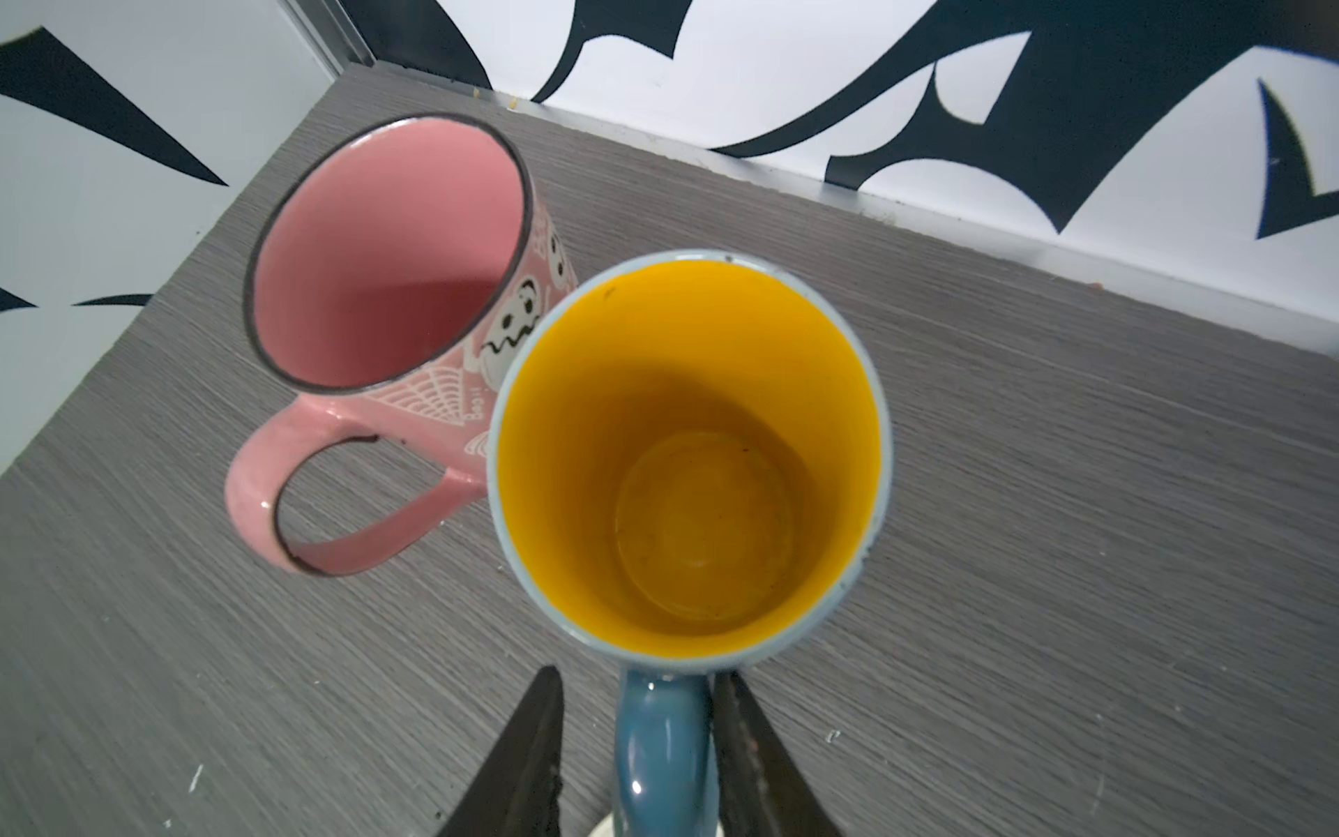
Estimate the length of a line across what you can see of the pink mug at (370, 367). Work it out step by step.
Physical size: about 12.8 cm
Opposite edges: (283, 568), (477, 124)
Size in pixels = sqrt((477 - 283)^2 + (568 - 124)^2) = 485 px
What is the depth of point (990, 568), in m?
0.18
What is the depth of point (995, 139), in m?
0.22
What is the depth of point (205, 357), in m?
0.29
